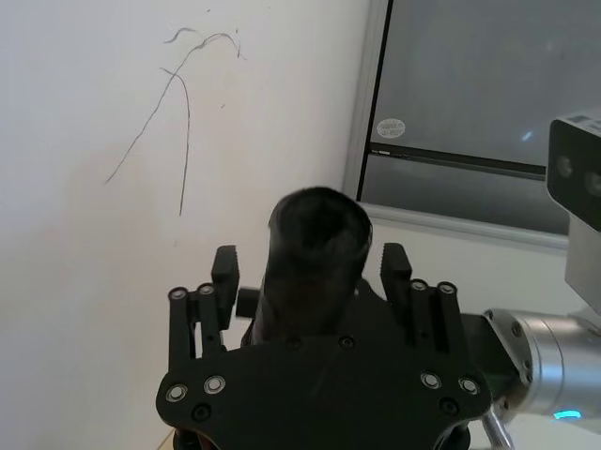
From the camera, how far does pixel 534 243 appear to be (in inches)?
27.43

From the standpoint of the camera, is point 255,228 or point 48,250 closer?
point 48,250

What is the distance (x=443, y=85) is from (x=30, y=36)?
1.08 metres

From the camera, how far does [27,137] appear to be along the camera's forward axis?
6.30 inches

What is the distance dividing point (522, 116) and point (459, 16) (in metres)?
0.33

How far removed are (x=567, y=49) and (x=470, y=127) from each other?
294mm

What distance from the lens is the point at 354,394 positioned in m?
0.11

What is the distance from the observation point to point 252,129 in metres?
0.39

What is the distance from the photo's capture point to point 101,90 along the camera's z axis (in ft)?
0.63

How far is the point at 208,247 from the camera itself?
0.36 metres

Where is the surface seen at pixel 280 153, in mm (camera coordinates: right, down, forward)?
(-30, -90, 503)

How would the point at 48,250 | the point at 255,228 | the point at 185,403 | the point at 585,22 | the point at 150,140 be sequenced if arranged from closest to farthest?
the point at 185,403 < the point at 48,250 < the point at 150,140 < the point at 255,228 < the point at 585,22

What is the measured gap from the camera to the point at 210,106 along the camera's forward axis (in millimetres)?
299

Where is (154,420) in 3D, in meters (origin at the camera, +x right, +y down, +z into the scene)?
(-0.131, 0.178, 0.324)

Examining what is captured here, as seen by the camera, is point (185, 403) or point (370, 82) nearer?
point (185, 403)

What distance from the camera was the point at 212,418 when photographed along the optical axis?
106 millimetres

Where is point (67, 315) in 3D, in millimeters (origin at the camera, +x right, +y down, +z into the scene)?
(-132, 54, 206)

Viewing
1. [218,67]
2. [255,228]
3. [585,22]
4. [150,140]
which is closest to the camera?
[150,140]

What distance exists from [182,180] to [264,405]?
0.698 ft

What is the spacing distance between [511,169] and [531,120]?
14.3cm

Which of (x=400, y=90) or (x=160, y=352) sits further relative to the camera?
(x=400, y=90)

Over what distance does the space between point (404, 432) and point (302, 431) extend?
0.03 meters

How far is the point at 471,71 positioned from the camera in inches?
40.36
